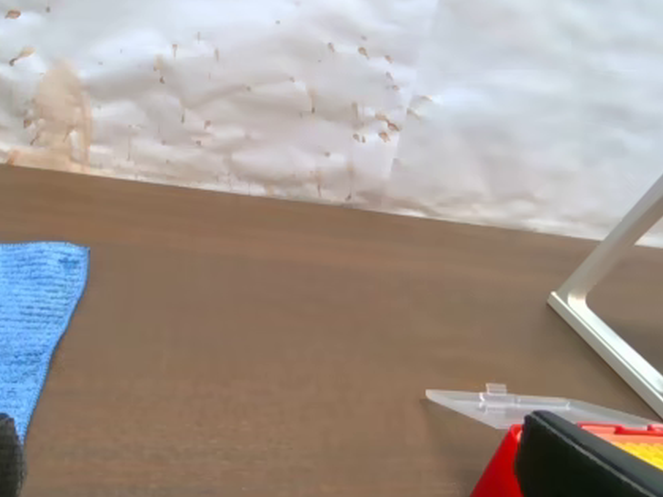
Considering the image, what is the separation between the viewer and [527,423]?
0.10m

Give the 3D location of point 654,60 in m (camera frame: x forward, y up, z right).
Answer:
(0.684, 0.227, 0.385)

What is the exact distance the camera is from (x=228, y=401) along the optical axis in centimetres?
32.5

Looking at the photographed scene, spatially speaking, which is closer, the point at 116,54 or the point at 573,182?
the point at 116,54

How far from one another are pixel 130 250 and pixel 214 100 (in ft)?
0.70

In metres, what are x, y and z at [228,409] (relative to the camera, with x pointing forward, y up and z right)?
(0.320, -0.102, -0.066)

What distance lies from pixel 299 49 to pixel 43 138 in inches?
11.95

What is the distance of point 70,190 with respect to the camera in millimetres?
518

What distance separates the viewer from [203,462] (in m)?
0.28

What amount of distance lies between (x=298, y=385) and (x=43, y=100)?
0.42 meters

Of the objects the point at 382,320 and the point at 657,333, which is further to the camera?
the point at 657,333

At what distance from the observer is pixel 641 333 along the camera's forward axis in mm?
562

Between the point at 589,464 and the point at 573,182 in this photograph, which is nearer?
the point at 589,464

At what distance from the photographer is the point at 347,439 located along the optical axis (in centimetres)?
32.7

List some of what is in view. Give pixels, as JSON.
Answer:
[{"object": "tip box", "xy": [655, 462]}]

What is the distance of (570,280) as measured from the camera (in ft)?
1.81

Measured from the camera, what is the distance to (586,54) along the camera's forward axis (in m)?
0.66

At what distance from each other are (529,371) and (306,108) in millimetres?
358
